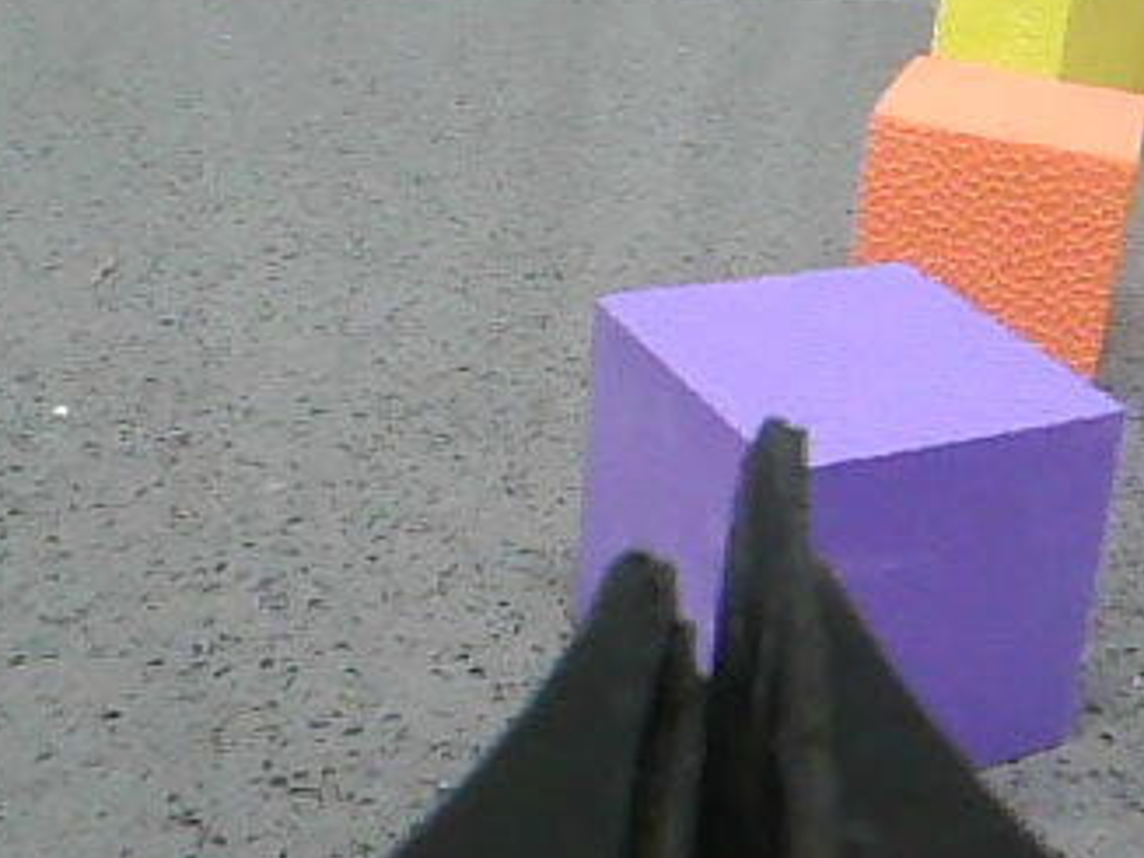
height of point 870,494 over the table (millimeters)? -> It's 53 mm up.
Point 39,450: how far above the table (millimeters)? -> It's 0 mm up.
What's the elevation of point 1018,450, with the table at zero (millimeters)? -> Its height is 56 mm.
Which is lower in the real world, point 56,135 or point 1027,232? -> Point 56,135 is lower.
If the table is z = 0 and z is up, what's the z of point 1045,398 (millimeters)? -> It's 59 mm up.
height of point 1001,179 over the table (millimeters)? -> Its height is 50 mm.
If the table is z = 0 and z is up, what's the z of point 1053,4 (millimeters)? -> Its height is 41 mm.
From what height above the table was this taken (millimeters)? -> It's 164 mm up.
